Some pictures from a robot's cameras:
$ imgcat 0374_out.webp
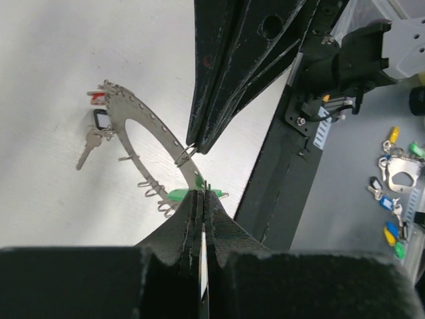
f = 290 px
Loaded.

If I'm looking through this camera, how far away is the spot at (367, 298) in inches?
Roughly 1.2 inches from the viewpoint.
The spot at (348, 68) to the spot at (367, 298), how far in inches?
Roughly 17.8 inches.
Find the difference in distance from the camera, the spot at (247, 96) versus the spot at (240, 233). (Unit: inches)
The gap is 3.1 inches.
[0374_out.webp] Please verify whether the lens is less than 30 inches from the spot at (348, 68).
Yes.
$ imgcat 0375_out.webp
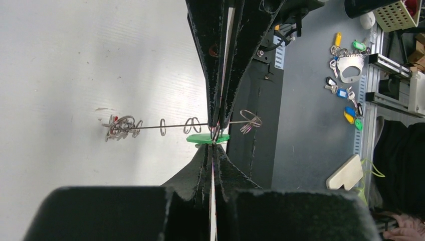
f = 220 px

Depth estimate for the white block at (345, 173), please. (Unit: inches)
Around 25.0 inches.
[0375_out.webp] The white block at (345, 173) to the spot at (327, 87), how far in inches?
Approximately 10.2 inches.
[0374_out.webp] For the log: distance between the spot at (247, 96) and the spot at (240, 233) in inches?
Around 3.9 inches.
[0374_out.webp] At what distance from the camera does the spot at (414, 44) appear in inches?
It's roughly 13.9 inches from the lens.
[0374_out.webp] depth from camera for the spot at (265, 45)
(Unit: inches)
Depth: 4.7 inches.
